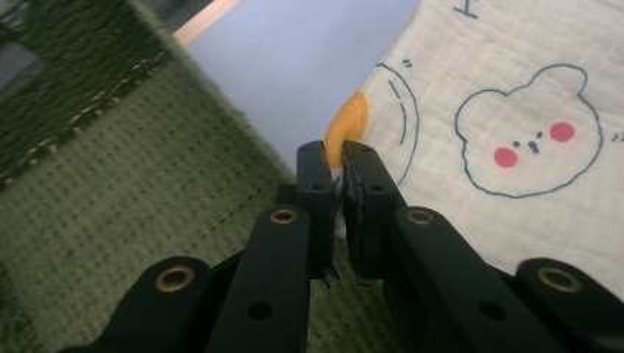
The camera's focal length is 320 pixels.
How far away does the surface at (452, 159) sit from the point where this was shot? Reply in plain English. -> It's roughly 0.19 meters from the lens.
Distance of the surface at (199, 234) from the lens? Reply in plain English. -> It's 0.28 meters away.
Out of the surface at (318, 216) and the surface at (228, 134), which one is the farther away? Reply in plain English. -> The surface at (228, 134), by depth.
What's the camera's distance to the surface at (228, 250)? Reply in plain English. -> Roughly 0.27 meters from the viewpoint.
